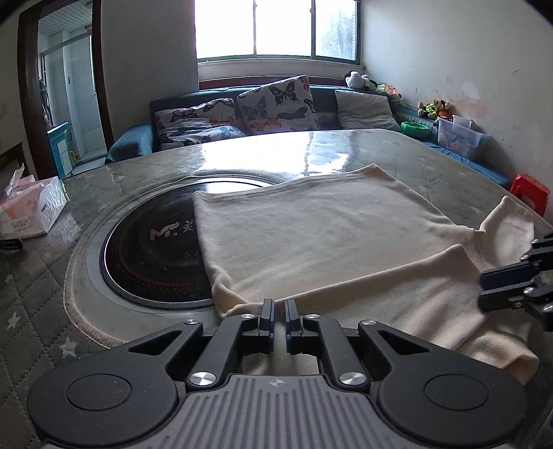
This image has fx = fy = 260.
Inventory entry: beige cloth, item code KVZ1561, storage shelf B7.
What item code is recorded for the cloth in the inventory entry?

The recorded item code is KVZ1561.

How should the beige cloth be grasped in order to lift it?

Pinch a raised fold gently.

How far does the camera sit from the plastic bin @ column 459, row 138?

60.3 inches.

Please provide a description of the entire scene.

A light beige cloth lies on a grey tabletop, partly covering a dark circular surface, with black gripper parts visible at the bottom and right edges. Behind the table there is a blue sofa with patterned cushions beneath a bright window. An open doorway is visible on the left, and assorted coloured items are on the right.

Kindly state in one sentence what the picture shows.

The picture shows a beige cloth spread on a grey table in a room with a blue sofa, with black gripper parts in the foreground.

